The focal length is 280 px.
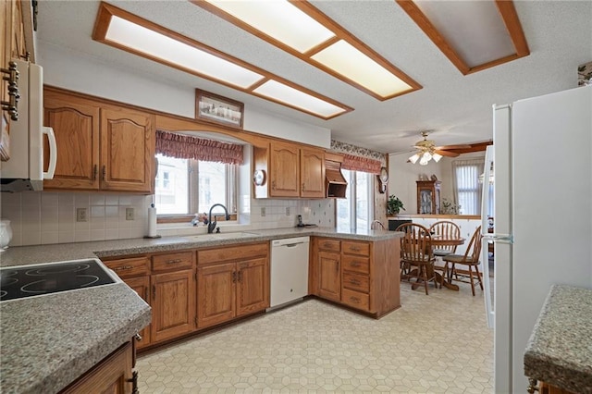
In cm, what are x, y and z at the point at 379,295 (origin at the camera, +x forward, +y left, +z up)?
(296, -88, -104)

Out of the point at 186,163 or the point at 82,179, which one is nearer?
the point at 82,179

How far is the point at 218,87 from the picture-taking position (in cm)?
271

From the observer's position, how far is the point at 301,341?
2420mm

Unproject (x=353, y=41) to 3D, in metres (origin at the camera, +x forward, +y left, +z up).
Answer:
(1.92, -0.40, 1.07)

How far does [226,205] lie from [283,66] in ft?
6.30

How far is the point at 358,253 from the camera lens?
3.05 metres

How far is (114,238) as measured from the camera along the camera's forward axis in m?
2.50

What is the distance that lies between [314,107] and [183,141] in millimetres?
1533

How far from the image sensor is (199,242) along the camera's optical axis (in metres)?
2.46

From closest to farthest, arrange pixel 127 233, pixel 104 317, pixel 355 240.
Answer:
1. pixel 104 317
2. pixel 127 233
3. pixel 355 240

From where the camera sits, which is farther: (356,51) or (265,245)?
(265,245)

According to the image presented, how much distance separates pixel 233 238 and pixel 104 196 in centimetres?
118

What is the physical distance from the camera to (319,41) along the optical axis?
1.96 m

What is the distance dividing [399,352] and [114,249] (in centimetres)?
232

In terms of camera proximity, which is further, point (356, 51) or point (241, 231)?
point (241, 231)

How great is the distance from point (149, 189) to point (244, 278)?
4.05ft

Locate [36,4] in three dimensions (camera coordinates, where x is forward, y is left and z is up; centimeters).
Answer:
(155, 144, 107)

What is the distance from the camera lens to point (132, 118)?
2.39 m

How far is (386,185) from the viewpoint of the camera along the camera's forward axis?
5.86m

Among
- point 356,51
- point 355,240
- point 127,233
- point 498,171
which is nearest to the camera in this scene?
point 498,171

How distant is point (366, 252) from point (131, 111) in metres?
2.60

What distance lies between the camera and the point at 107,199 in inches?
97.7
